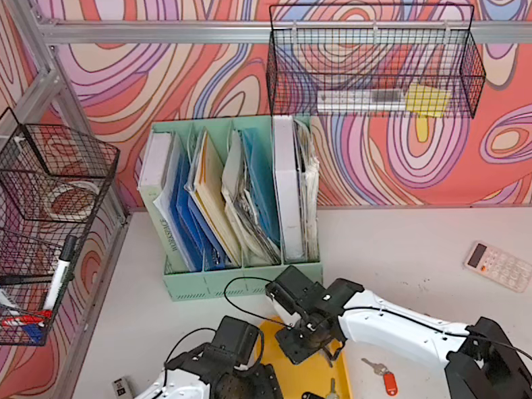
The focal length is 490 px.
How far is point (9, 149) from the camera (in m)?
0.794
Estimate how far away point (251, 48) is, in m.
0.961
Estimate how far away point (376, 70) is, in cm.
99.9
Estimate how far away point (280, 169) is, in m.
0.920
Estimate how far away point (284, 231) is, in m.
1.046
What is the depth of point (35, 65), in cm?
93.0
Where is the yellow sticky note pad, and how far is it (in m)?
(421, 99), 0.931 m
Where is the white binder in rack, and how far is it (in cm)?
(287, 188), 95.4 cm
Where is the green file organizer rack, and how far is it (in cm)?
(231, 203), 93.7 cm
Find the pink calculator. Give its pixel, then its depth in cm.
(499, 267), 109.8 cm
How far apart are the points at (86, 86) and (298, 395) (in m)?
0.751
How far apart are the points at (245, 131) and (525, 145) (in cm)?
63.6
